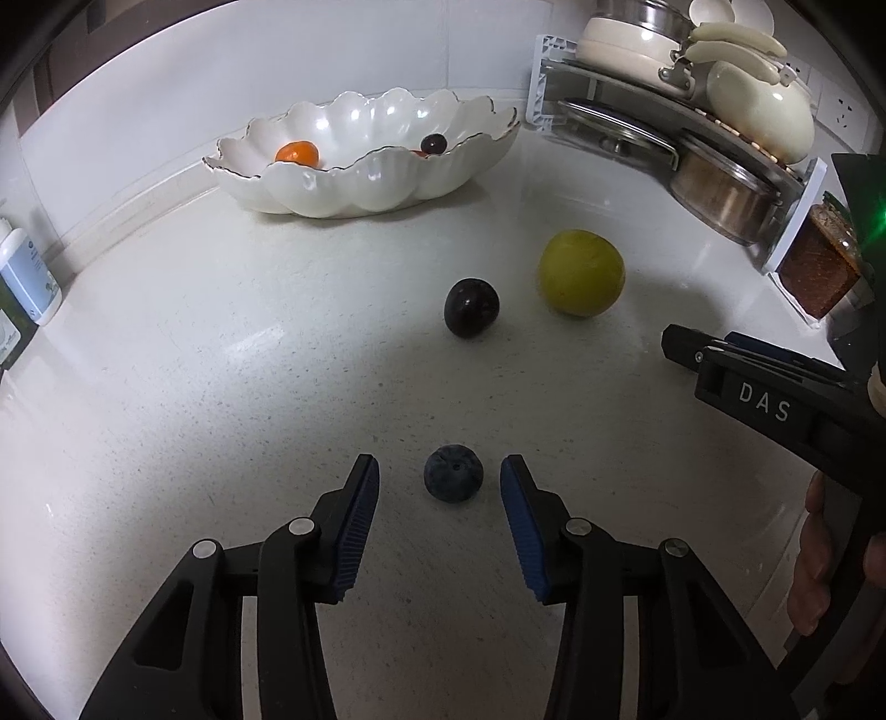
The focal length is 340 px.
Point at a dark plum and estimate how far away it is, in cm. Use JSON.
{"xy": [471, 308], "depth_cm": 16.1}
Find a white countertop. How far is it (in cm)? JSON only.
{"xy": [222, 388], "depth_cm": 15.5}
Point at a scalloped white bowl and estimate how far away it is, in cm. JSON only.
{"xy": [355, 183], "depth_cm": 18.0}
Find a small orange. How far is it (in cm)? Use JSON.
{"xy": [298, 153], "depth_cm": 25.3}
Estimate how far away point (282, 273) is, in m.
0.205
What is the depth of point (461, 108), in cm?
29.1
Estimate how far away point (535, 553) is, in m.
0.074
